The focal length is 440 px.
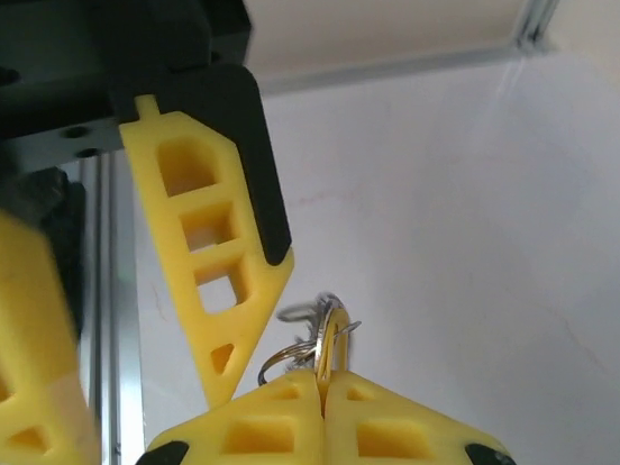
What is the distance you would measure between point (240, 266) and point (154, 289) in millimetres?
393

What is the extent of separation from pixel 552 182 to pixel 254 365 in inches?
16.60

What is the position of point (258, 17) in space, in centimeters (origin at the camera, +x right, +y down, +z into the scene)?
(-7.4, -31.4, 64.4)

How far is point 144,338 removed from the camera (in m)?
0.425

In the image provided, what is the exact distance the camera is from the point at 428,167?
55.5cm

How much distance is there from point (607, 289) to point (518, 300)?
0.100 m

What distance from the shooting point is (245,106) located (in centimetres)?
8.8

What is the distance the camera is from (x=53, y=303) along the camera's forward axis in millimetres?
105

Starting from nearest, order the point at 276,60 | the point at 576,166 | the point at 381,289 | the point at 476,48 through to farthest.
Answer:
the point at 381,289
the point at 576,166
the point at 276,60
the point at 476,48

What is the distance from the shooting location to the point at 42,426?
7.9 centimetres

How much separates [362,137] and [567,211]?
10.51 inches

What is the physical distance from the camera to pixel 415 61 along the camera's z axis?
736mm

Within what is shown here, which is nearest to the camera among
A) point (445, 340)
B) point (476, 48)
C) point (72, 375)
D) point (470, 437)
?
point (470, 437)

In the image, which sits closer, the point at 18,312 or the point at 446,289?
the point at 18,312

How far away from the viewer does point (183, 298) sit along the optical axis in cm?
8.7

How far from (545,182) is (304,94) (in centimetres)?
34.2

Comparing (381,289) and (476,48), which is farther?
(476,48)

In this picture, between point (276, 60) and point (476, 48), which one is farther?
point (476, 48)

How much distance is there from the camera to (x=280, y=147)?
22.54 inches

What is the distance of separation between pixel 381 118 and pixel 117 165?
0.351 meters

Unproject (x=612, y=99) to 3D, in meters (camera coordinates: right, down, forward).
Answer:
(0.445, -0.196, 0.635)

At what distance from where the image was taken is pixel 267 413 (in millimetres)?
72

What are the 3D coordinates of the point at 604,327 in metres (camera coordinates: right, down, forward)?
(0.296, 0.095, 0.432)
